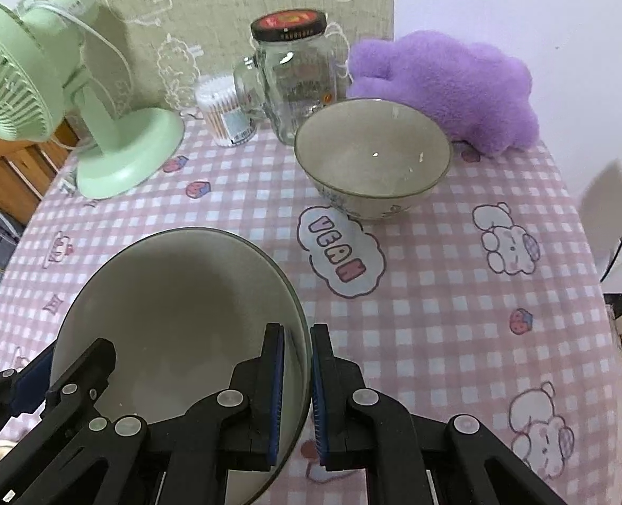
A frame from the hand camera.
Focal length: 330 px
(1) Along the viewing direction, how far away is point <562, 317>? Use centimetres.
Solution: 21.6 cm
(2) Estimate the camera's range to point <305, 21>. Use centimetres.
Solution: 23.7 cm
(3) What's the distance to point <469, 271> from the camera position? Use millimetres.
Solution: 250 mm
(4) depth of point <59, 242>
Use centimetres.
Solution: 31.6 cm
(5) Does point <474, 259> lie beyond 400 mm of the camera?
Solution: no
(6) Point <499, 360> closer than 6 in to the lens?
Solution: no
